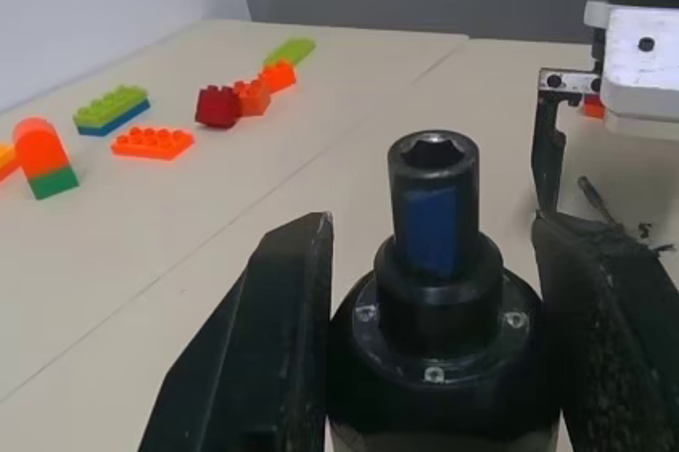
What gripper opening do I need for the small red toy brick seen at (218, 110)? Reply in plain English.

My estimate is 0.03 m.

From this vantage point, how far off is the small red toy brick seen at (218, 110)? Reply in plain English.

Estimated at 0.49 m.

